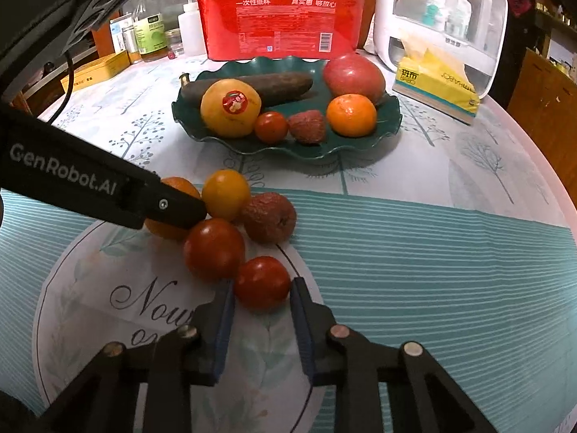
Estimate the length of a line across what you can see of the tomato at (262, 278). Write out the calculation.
Actual span: about 2.8 cm
Edges: (257, 312), (267, 255)
Span in pixels = sqrt((267 - 257)^2 + (312 - 255)^2) = 58 px
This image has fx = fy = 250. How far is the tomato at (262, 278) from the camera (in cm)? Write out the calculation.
Distance from the camera = focal length * actual span / span in pixels = 250 * 2.8 / 58 = 12.1 cm
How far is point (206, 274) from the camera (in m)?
0.121
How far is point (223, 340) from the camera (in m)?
0.081
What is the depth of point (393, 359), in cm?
6.2
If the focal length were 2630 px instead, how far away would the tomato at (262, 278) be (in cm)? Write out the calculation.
Distance from the camera = focal length * actual span / span in pixels = 2630 * 2.8 / 58 = 127.0 cm
